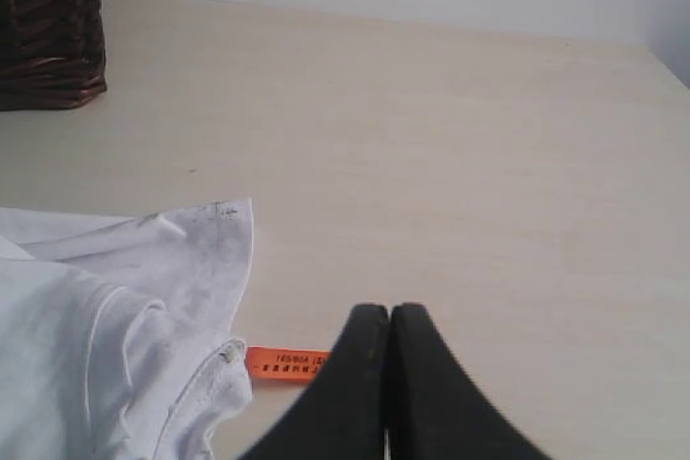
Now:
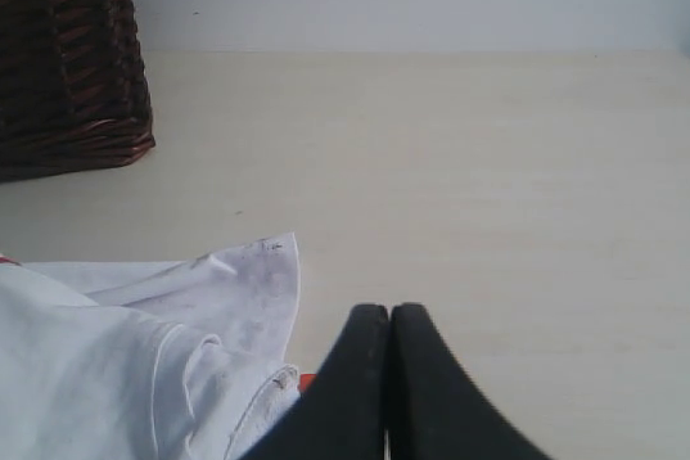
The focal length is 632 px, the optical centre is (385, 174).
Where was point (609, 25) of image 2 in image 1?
[584, 14]
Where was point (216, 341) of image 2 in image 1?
[160, 306]
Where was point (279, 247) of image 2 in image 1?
[234, 212]
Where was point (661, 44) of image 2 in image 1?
[631, 39]
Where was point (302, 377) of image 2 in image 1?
[250, 351]
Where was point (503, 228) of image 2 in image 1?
[463, 211]
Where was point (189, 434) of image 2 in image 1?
[125, 405]
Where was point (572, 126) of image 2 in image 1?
[539, 113]
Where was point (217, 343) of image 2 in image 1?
[162, 309]
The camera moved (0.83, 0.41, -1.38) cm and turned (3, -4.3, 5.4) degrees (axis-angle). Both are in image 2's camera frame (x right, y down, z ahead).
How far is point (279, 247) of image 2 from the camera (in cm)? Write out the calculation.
Same point in image 1: (234, 212)
Lens distortion: small
Without the rotation = (234, 212) rotated by (-3, 4.3, -5.4) degrees = (288, 256)
Disparity in x = 288 - 279 = 9 px, too small to triangulate
Depth: about 38.7 cm
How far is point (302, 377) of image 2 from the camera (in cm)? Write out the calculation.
Same point in image 1: (250, 351)
Lens distortion: small
Without the rotation = (250, 351) rotated by (-3, 4.3, -5.4) degrees = (316, 395)
Disparity in y = 395 - 377 = 18 px
Pixels from centre = 395 - 174 = 221 px
Depth = (focal length * move down - pixels from centre * move ahead) / disparity = (632 * 0.41 - 221 * (-1.38)) / 18 = (259.12 - (-304.98)) / 18 = 564.1 / 18 = 31.3 cm
